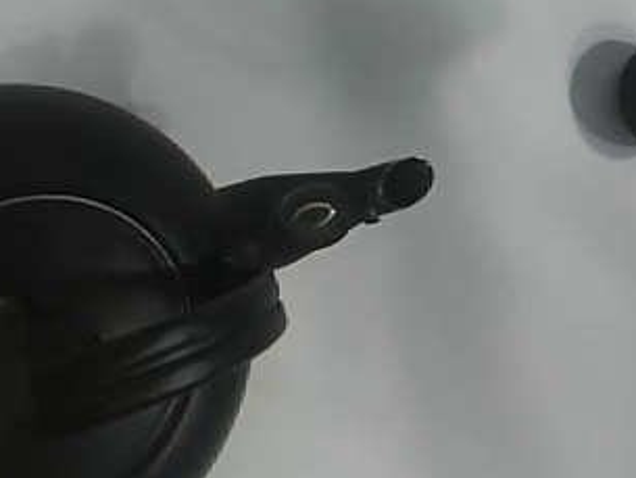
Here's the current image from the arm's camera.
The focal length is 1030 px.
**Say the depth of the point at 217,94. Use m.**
~0.355m

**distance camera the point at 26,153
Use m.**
~0.247m

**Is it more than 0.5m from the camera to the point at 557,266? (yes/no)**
No

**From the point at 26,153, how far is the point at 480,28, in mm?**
~215mm

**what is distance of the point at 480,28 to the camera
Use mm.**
~402mm

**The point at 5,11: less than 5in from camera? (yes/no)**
No

